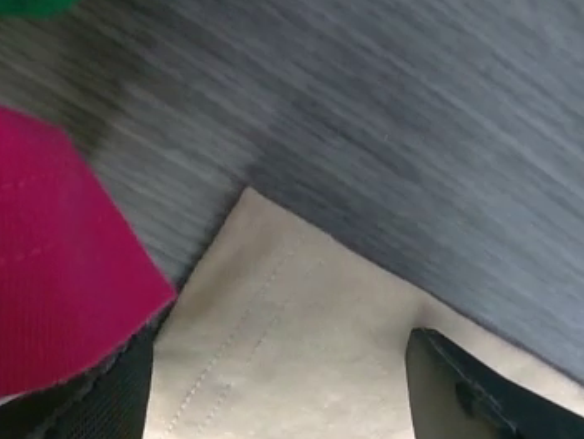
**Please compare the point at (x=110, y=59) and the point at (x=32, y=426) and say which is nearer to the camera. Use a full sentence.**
For the point at (x=110, y=59) versus the point at (x=32, y=426), closer to the camera is the point at (x=32, y=426).

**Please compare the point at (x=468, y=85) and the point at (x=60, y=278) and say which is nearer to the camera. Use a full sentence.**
For the point at (x=468, y=85) versus the point at (x=60, y=278), closer to the camera is the point at (x=60, y=278).

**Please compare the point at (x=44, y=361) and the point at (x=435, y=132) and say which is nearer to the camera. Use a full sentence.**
For the point at (x=44, y=361) versus the point at (x=435, y=132), closer to the camera is the point at (x=44, y=361).

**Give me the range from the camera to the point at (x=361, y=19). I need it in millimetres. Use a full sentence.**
The picture puts the point at (x=361, y=19) at a depth of 128 mm.

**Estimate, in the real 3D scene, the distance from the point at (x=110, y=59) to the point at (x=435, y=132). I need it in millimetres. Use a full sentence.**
In the real scene, the point at (x=110, y=59) and the point at (x=435, y=132) are separated by 67 mm, point to point.

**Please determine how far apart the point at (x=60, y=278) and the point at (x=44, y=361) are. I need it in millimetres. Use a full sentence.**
The straight-line distance between the point at (x=60, y=278) and the point at (x=44, y=361) is 9 mm.

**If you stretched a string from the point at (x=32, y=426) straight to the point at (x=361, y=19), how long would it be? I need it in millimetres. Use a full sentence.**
The segment joining the point at (x=32, y=426) and the point at (x=361, y=19) has a length of 92 mm.

